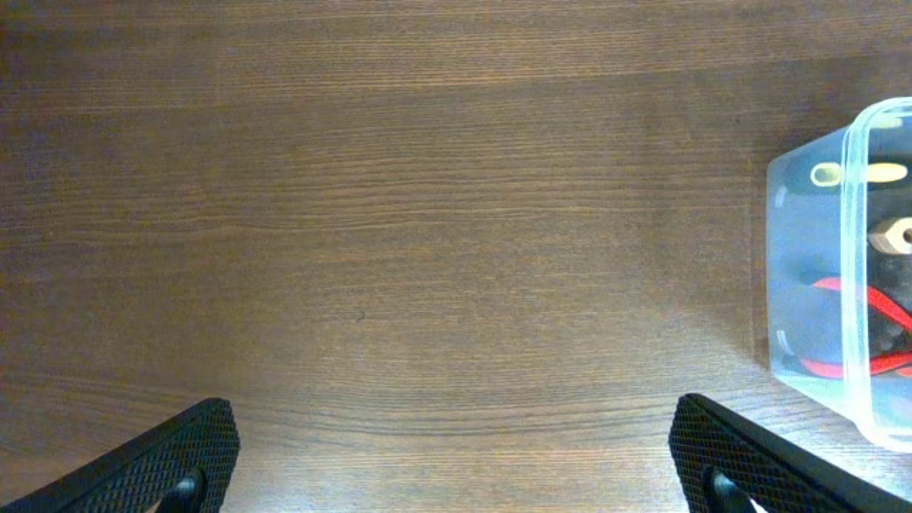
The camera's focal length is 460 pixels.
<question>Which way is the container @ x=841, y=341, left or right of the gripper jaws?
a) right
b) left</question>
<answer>a) right</answer>
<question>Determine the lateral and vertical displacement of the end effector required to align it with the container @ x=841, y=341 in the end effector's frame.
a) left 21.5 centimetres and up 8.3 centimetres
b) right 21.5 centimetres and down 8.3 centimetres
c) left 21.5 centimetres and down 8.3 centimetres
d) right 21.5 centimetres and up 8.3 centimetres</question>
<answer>b) right 21.5 centimetres and down 8.3 centimetres</answer>
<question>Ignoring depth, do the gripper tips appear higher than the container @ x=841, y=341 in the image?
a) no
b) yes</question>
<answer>a) no</answer>
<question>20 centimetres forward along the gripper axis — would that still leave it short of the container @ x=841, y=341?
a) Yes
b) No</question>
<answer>b) No</answer>
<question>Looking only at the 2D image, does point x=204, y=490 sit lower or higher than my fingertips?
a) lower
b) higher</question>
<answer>a) lower</answer>
